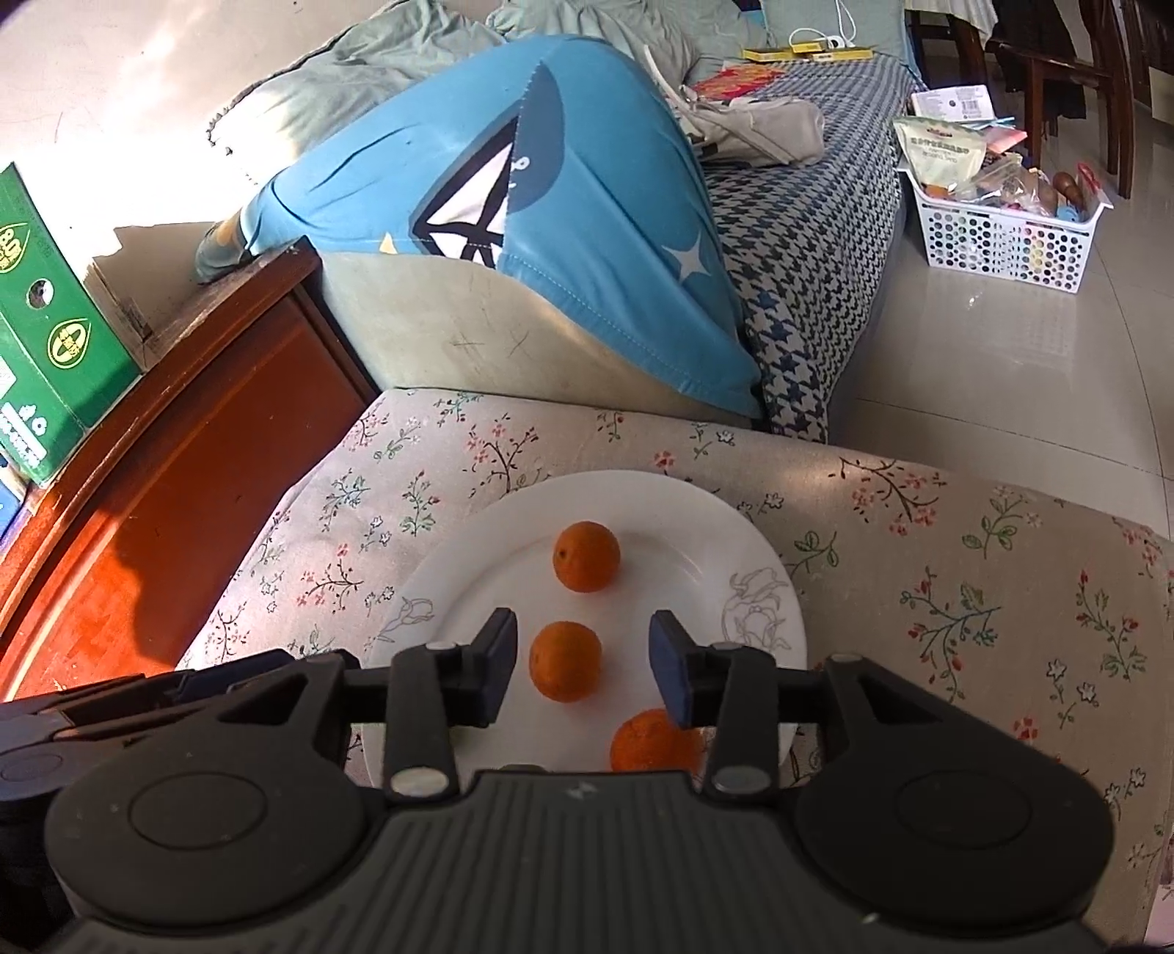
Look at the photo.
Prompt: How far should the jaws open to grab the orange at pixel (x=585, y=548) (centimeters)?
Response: 3.0cm

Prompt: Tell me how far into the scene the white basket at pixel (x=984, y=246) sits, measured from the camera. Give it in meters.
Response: 0.740m

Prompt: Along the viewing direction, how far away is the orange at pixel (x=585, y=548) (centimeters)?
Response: 23.8cm

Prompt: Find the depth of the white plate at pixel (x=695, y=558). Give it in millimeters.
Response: 234mm

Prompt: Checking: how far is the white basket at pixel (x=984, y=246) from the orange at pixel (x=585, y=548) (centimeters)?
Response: 103.6cm

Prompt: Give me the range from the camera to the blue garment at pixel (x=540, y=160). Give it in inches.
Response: 8.4in

